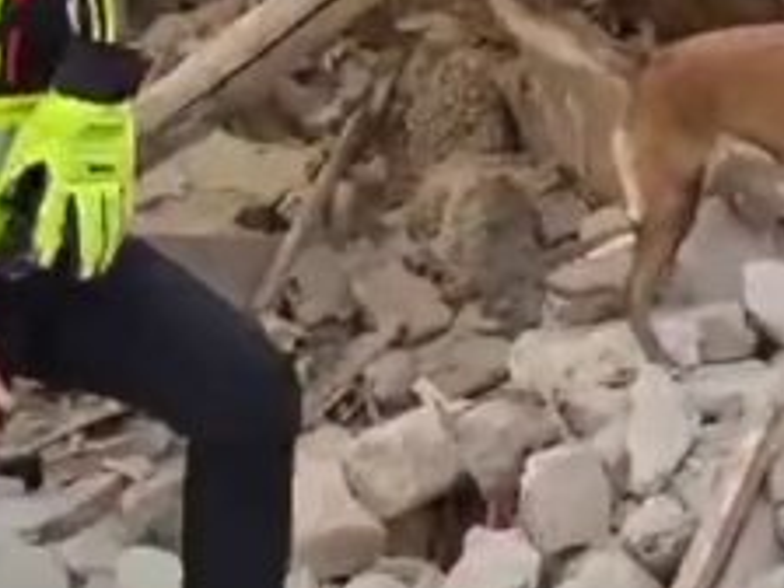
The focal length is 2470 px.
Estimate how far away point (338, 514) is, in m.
4.500
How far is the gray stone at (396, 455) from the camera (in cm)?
466.0
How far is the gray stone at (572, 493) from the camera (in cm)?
428.9
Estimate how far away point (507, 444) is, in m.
4.688
